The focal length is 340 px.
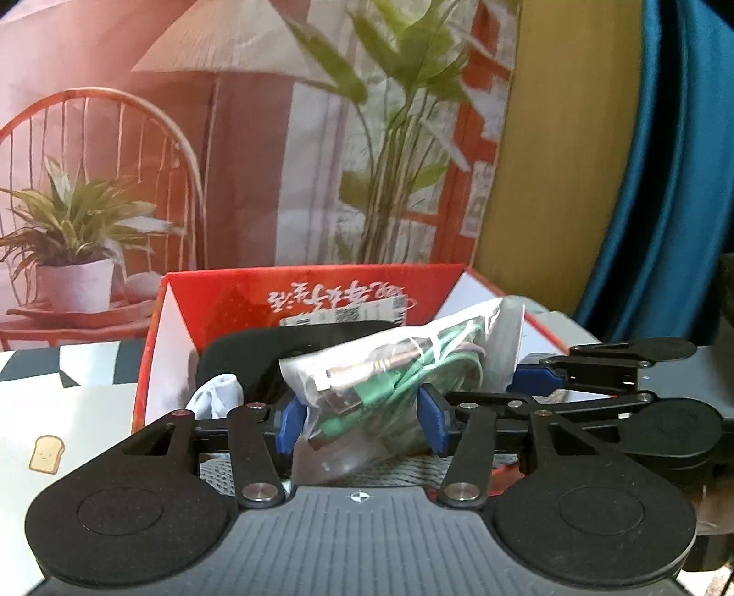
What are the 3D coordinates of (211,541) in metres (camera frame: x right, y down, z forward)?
(-0.026, 0.039, 0.042)

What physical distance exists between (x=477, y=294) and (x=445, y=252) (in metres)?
0.31

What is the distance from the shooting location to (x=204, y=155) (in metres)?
0.37

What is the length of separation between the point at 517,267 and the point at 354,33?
1.745 feet

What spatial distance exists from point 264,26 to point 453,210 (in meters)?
0.43

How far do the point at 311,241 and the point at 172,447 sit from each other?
46.3 centimetres

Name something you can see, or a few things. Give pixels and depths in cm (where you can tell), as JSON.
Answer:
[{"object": "white cloth", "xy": [216, 399]}, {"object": "open red box", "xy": [321, 294], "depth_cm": 30.5}]

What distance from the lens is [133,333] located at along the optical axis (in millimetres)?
445

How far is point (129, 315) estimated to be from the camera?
0.43 m

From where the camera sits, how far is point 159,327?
200mm

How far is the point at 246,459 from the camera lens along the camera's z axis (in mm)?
69

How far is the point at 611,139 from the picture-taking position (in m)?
0.46

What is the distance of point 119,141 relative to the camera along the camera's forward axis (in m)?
0.30

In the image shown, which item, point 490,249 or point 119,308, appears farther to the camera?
point 490,249

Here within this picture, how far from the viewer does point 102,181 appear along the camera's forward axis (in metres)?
0.32

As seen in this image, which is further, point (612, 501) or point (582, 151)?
point (582, 151)

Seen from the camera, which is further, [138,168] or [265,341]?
[138,168]

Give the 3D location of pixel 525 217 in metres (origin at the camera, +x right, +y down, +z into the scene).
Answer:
(0.320, -0.178, 0.596)
